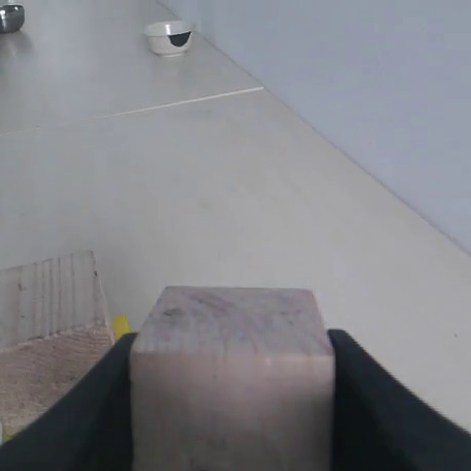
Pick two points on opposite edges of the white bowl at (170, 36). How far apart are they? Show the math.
Physical span ≈ 9.9 cm
Edge pixels: (147, 38), (191, 38)
Apparent span = 191 - 147 = 44 px
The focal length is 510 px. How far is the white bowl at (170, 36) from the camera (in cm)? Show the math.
Depth = focal length × physical span / apparent span = 510 × 9.9 / 44 = 114.8 cm
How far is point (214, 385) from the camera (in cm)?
9.5
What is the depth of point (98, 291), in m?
0.21
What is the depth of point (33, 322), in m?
0.20
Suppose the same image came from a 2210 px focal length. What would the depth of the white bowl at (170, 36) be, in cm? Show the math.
Depth = focal length × physical span / apparent span = 2210 × 9.9 / 44 = 497.2 cm
